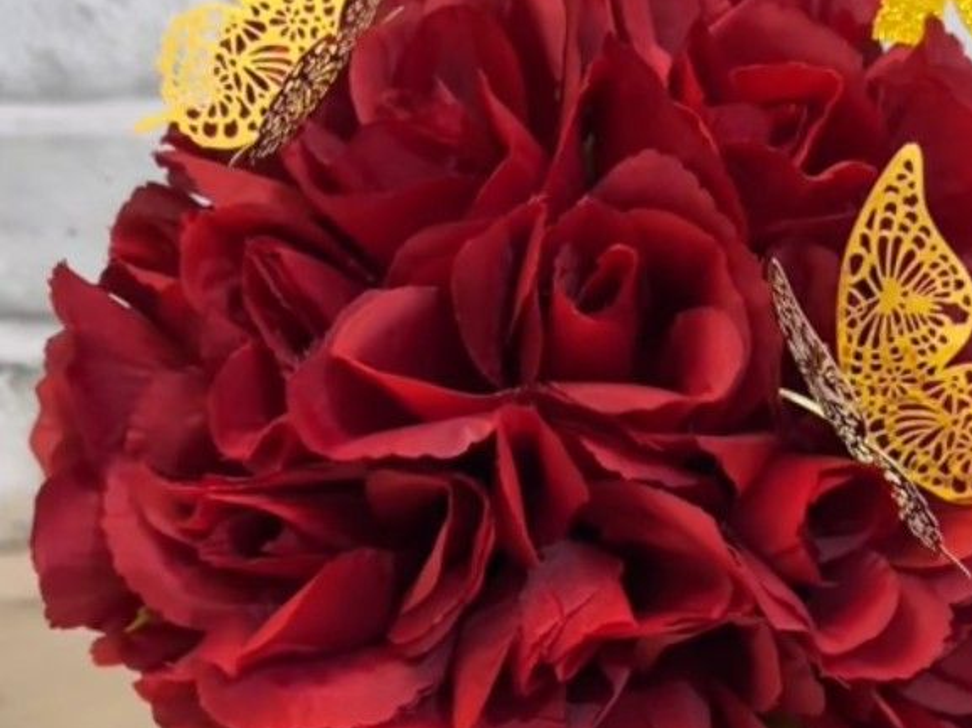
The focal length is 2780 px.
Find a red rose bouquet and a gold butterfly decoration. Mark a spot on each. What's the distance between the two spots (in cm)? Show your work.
Red rose bouquet: pixel (578, 445), depth ≈ 59.6 cm
Gold butterfly decoration: pixel (910, 361), depth ≈ 61.6 cm
Gap in the image plane ≈ 7.6 cm
Depth gap = 61.6 − 59.6 = 2.0 cm
Total distance = √(gap in the image plane² + depth gap²) = √(7.6² + 2.0²) = 7.9 cm
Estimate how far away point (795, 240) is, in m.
0.622
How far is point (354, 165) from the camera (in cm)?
61.5
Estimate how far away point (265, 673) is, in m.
0.599
